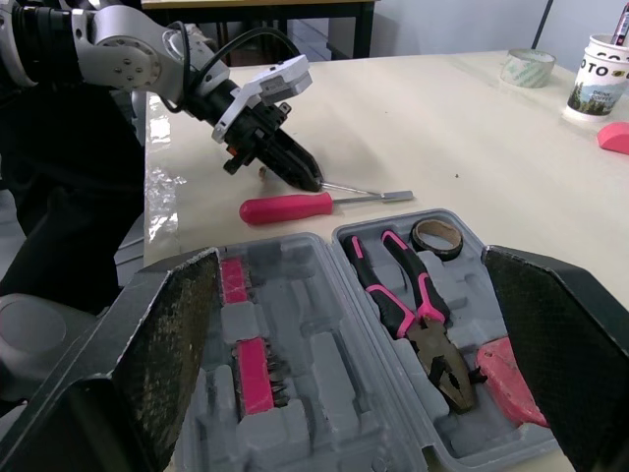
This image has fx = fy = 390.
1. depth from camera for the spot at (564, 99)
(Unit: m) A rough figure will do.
0.63 m.
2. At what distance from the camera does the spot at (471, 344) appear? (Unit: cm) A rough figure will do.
25 cm.
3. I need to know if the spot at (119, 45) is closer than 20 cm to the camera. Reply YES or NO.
NO.
